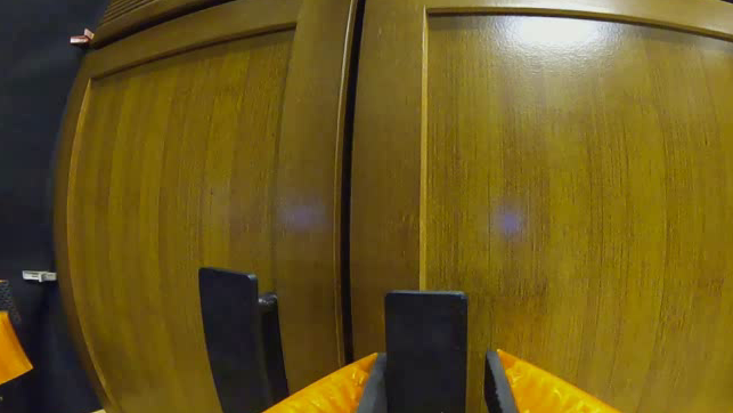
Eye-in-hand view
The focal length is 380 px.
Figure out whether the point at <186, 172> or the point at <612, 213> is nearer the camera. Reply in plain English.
The point at <612, 213> is in front.
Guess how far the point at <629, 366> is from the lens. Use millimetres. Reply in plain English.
It's about 127 mm away.
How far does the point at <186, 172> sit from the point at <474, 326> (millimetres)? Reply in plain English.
Roughly 181 mm.
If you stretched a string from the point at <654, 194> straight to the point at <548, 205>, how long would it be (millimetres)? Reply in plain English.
~54 mm
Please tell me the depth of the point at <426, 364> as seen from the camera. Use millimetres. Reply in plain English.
That's 125 mm.
